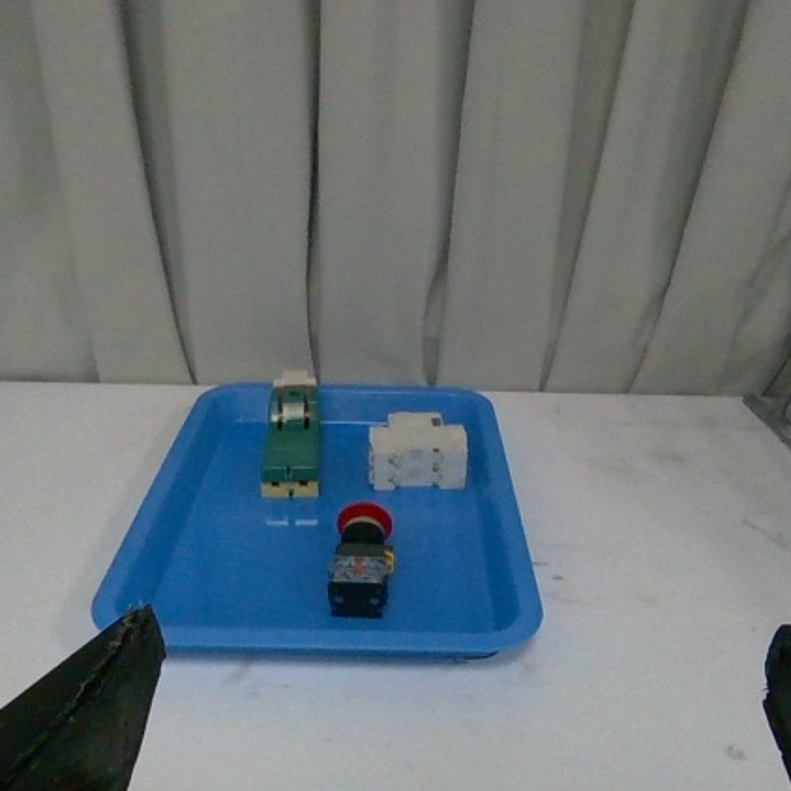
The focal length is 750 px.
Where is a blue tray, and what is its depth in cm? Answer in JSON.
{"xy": [223, 563], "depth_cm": 51.5}
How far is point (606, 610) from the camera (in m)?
0.485
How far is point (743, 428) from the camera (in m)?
0.696
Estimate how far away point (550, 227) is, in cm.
64.0
